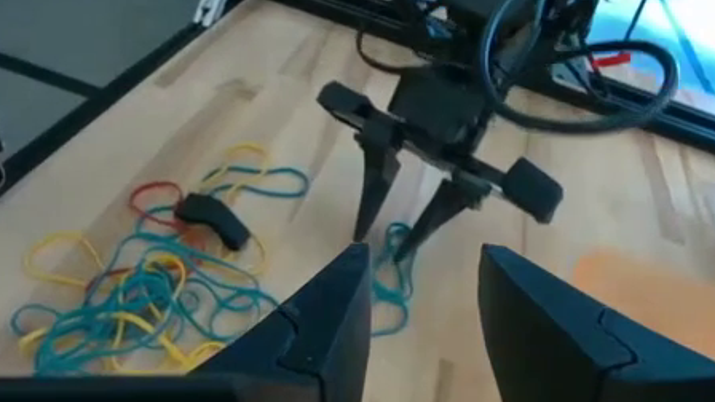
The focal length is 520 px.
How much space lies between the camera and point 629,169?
56.3 centimetres

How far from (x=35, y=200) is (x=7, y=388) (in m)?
0.387

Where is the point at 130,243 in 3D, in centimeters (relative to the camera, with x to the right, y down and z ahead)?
(-15.3, 2.8, 36.0)

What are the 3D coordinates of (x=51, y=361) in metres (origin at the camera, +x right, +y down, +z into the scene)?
(-0.164, 0.086, 0.291)

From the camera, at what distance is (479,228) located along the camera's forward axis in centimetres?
44.3

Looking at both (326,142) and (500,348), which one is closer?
(500,348)

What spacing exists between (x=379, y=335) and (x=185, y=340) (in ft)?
0.397

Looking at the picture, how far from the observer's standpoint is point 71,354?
29.7 centimetres

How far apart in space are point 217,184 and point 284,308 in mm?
353

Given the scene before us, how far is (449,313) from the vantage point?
1.228 ft

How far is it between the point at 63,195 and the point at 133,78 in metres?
0.154

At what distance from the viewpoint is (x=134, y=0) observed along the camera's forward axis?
215.6 cm

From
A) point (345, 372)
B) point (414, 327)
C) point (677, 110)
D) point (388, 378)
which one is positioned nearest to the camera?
point (345, 372)

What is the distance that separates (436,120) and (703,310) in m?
0.240

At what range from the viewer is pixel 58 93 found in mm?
1662

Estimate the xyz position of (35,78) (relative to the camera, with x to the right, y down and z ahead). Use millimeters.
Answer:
(-1017, -388, 1681)

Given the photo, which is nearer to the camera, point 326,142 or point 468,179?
point 468,179

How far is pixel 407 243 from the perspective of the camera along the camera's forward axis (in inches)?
14.80

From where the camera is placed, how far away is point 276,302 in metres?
0.351

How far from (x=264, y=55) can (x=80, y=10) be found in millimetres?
1838

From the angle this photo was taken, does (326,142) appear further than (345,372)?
Yes

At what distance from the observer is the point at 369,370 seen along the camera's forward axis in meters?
0.331

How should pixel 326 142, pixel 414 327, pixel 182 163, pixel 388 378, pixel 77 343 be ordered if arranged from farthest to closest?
pixel 326 142, pixel 182 163, pixel 414 327, pixel 388 378, pixel 77 343
